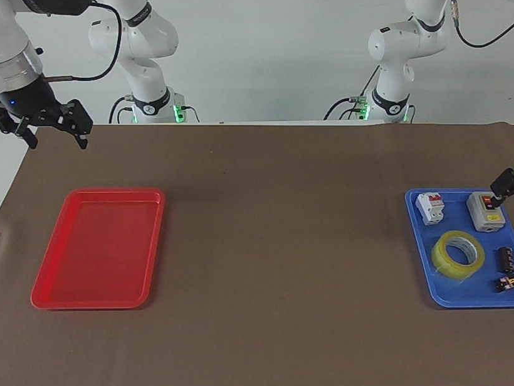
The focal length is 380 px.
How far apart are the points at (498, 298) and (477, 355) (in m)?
0.15
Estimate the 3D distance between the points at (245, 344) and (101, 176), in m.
0.64
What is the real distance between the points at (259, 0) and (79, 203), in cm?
105.5
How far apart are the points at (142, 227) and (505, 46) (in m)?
1.77
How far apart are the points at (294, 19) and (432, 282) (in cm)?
121.8
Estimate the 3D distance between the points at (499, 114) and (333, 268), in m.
1.69
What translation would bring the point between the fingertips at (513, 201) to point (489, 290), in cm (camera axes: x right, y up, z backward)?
1.8, -21.4, -11.9
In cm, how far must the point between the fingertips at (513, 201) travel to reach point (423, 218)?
24.6
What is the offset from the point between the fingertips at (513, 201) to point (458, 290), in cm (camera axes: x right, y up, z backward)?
-6.1, -21.4, -11.2
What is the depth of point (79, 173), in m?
1.12
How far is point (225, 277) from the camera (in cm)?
93.9
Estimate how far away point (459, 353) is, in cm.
84.3
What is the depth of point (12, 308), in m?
0.88
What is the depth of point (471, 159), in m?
1.17
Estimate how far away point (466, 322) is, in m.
0.88
